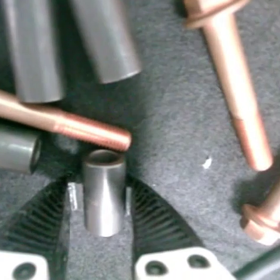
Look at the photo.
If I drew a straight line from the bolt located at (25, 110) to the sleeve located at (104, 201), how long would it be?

5.3 cm.

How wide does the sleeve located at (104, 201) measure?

1.9 cm.

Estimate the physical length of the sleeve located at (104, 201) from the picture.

4.0 cm.

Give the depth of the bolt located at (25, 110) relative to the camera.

11.9 cm.

